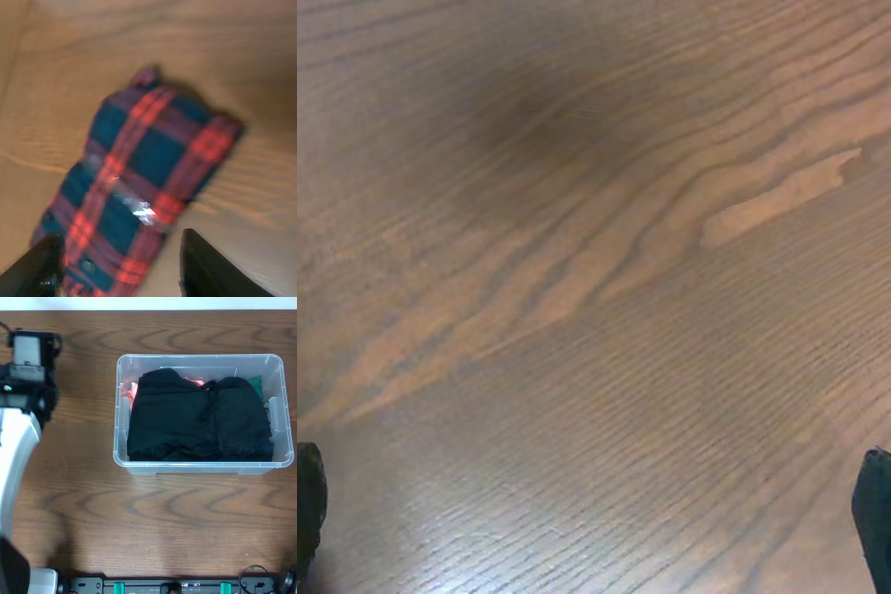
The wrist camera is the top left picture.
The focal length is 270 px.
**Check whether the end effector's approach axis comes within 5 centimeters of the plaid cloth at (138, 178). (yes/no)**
No.

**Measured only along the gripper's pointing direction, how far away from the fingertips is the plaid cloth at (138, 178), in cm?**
17.0

